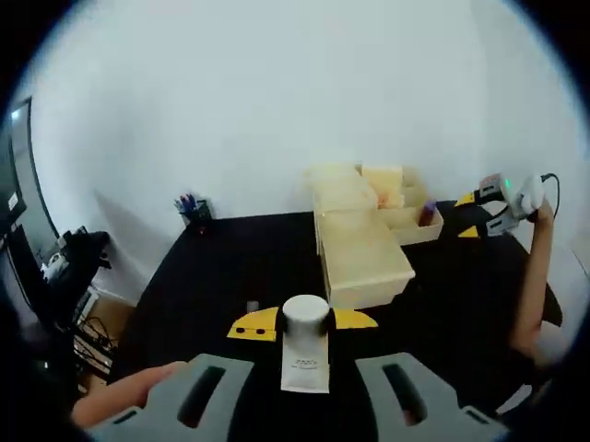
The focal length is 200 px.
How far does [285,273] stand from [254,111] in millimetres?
424

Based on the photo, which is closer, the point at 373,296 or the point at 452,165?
the point at 373,296

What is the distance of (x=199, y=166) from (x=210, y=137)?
0.334ft

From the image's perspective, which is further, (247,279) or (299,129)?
(299,129)

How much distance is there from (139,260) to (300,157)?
994mm

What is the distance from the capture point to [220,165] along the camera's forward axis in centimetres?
54.6

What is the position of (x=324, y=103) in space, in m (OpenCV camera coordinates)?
(0.069, -0.313, 0.451)

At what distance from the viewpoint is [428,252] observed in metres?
0.412

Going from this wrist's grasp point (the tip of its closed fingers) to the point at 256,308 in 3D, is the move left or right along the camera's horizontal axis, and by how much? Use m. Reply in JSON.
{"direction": "left", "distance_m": 0.073}

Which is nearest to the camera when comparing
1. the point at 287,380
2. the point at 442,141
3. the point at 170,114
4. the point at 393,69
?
the point at 287,380

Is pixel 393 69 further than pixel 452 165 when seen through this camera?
No

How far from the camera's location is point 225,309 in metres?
0.342

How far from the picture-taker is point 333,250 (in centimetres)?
30.5

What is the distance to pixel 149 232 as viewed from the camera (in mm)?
686

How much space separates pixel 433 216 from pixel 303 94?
1.559ft

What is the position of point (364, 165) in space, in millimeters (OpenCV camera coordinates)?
(178, -151, 496)

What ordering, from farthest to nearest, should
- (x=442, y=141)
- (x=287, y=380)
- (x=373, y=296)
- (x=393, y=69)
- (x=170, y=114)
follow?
(x=442, y=141), (x=170, y=114), (x=393, y=69), (x=373, y=296), (x=287, y=380)

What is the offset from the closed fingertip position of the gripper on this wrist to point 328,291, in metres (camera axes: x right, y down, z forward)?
(0.049, 0.060, 0.165)

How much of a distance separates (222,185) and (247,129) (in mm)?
198

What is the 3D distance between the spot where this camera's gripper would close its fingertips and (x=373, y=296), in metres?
0.229

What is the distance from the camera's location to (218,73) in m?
0.388

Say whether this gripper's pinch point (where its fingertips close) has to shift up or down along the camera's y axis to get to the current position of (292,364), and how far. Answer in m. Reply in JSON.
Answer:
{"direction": "down", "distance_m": 0.035}

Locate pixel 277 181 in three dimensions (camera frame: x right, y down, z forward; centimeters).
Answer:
(-6.4, -11.8, 58.1)

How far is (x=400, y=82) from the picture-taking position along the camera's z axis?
396 millimetres

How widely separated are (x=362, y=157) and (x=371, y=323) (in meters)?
0.538

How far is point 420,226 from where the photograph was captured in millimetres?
463

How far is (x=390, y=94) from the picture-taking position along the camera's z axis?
1.384 ft
